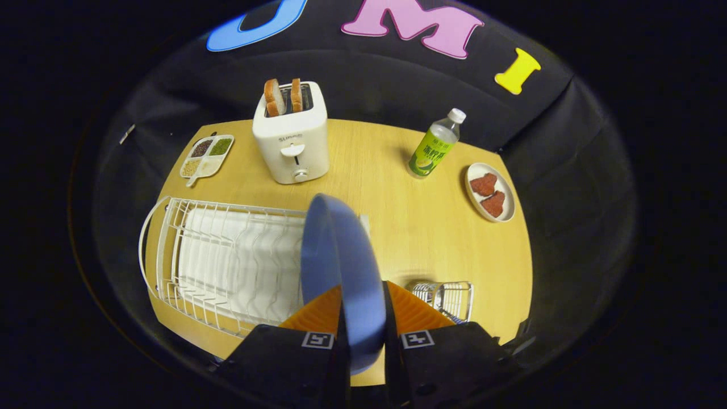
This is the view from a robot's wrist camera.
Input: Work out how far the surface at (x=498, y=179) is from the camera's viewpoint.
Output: about 48.9cm
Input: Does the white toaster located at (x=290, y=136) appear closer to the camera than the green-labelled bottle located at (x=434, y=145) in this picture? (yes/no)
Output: yes
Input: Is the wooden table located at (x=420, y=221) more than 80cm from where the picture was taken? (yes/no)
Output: no
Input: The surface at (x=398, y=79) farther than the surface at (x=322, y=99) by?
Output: about 13.3cm
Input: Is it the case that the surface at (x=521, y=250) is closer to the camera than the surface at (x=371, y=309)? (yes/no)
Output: no
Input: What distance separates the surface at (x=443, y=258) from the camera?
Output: about 35.3cm
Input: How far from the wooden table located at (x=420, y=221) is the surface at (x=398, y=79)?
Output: about 47.4cm
